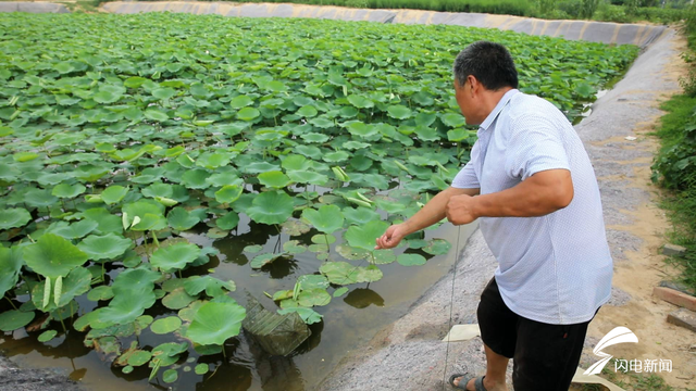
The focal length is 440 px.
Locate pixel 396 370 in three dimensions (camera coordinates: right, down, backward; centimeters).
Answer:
(21, 76, -191)

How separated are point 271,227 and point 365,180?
0.91m

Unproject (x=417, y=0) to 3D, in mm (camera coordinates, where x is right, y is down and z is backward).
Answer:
(3224, -9114, -20625)

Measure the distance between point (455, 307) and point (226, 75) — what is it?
19.3 ft

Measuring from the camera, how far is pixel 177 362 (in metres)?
2.18

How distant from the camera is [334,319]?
8.32ft

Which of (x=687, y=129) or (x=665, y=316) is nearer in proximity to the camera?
(x=665, y=316)

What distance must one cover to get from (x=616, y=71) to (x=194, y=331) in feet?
35.0

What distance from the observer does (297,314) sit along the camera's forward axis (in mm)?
2293

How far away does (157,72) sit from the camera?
21.7 ft

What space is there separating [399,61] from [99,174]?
5994 mm

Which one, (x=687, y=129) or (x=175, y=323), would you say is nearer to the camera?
(x=175, y=323)

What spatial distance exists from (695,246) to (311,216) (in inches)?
90.4

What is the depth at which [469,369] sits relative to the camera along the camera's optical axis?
70.3 inches

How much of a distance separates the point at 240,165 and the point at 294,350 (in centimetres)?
212

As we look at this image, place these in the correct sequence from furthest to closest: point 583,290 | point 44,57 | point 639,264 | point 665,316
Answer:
point 44,57 > point 639,264 > point 665,316 > point 583,290

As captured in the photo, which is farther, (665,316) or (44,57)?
(44,57)

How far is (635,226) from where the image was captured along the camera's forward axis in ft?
9.63

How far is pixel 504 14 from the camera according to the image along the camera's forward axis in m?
18.0

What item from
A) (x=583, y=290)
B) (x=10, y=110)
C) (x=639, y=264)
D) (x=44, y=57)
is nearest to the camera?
(x=583, y=290)

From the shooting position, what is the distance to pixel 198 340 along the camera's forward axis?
1966 mm

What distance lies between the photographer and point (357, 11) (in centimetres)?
2019

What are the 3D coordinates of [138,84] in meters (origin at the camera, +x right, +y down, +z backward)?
(-2.79, -1.49, -5.89)
